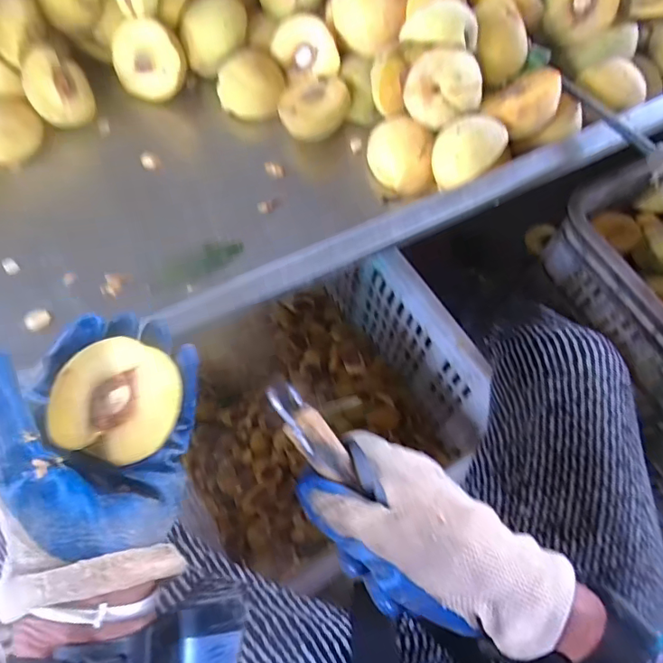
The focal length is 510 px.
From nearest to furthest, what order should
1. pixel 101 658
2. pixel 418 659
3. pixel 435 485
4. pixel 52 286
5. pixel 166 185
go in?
1. pixel 101 658
2. pixel 435 485
3. pixel 418 659
4. pixel 52 286
5. pixel 166 185

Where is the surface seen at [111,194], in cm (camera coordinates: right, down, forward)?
(-19.8, -12.3, 46.3)

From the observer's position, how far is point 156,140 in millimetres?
493

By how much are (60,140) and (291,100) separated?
221mm

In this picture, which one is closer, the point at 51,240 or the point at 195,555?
the point at 195,555

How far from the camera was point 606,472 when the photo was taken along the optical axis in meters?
0.38

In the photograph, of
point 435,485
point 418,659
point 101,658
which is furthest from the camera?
point 418,659

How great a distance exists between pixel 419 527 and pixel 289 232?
27.1cm

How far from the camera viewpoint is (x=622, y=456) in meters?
0.38

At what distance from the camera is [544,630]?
0.759 feet

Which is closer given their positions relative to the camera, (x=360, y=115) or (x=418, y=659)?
(x=418, y=659)

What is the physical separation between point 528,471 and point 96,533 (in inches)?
11.96

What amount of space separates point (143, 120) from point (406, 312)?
0.34 meters

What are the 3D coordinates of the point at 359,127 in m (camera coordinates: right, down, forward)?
(0.028, -0.197, 0.499)

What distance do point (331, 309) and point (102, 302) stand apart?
45.2 cm

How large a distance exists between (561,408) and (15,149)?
517 mm

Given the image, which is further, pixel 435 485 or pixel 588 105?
pixel 588 105

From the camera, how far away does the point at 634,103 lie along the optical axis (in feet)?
1.46

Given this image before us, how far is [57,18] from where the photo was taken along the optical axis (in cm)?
46.7

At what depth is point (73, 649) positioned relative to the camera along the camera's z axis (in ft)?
0.73

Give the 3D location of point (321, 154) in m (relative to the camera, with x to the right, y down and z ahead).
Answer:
(-0.010, -0.167, 0.485)

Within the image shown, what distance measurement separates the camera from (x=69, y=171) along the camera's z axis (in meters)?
0.47

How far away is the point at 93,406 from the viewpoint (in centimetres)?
26.6
